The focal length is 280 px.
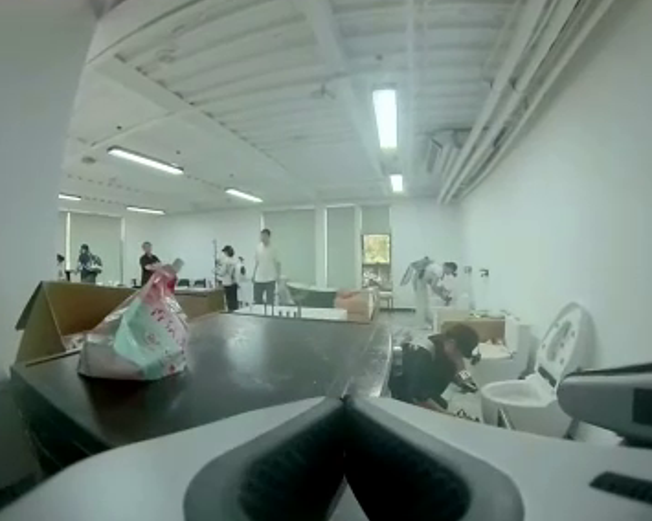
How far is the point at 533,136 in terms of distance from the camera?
2177 millimetres

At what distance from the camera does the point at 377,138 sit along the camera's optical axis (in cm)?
341.0

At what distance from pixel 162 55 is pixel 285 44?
104.6 centimetres

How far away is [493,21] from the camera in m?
1.424

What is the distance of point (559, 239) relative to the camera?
6.086 feet

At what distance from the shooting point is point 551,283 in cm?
196.7

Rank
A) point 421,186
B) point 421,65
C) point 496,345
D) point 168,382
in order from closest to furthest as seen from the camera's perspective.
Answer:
1. point 168,382
2. point 421,65
3. point 496,345
4. point 421,186

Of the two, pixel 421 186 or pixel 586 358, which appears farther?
pixel 421 186

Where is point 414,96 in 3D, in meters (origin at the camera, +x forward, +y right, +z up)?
(2.497, 0.876, 1.670)

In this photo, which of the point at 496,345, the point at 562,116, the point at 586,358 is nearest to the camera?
the point at 586,358

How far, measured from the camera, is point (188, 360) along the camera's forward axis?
0.469 meters

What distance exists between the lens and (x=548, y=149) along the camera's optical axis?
6.349 ft

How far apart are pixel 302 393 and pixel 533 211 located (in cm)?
293.8

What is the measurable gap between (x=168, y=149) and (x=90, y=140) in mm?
1111

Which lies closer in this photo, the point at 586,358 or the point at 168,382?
the point at 168,382

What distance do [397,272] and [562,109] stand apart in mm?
3729

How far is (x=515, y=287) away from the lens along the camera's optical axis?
2.789 metres

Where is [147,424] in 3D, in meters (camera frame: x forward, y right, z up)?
(0.255, -0.199, -0.181)

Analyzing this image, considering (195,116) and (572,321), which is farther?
(195,116)

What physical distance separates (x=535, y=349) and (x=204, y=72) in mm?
3938

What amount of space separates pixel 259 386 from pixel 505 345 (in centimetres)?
287.6

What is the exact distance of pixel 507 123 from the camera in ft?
8.245

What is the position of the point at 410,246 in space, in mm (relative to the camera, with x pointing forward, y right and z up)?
(5014, 1565, 259)
